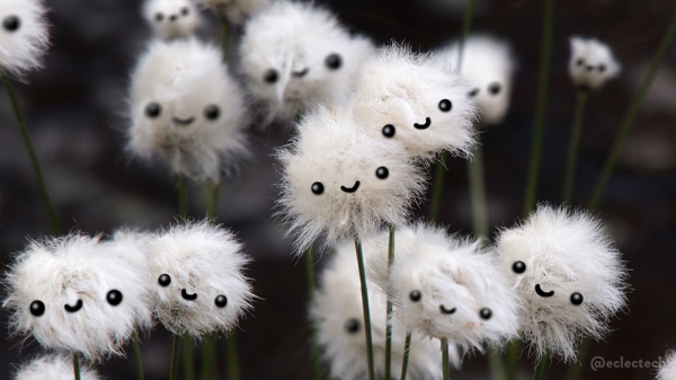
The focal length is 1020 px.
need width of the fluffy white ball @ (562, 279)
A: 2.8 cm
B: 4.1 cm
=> B: 4.1 cm
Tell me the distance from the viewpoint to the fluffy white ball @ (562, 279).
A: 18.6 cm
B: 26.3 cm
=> B: 26.3 cm
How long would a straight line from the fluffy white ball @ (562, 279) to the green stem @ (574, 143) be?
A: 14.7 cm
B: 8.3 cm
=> A: 14.7 cm
